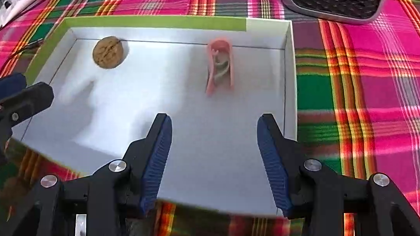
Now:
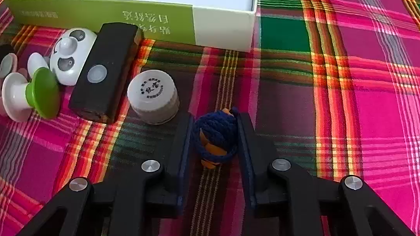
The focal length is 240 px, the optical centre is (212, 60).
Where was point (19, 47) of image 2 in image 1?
[30, 179]
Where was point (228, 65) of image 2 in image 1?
[257, 234]
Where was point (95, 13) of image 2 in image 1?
hidden
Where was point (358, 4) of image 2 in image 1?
[398, 107]
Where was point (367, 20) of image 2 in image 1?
[405, 135]
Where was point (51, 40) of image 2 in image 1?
hidden
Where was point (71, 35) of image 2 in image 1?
hidden
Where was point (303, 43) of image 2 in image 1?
hidden
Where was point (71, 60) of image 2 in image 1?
hidden
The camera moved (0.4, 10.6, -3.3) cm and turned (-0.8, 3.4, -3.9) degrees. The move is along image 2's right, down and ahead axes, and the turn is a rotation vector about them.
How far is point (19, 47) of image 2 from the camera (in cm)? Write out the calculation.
Same point in image 1: (30, 179)
Lens distortion: too large to triangulate
Estimated depth ≈ 17.2 cm
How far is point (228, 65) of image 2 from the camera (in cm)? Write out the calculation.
Same point in image 1: (257, 234)
Lens distortion: too large to triangulate
Estimated depth ≈ 15.5 cm
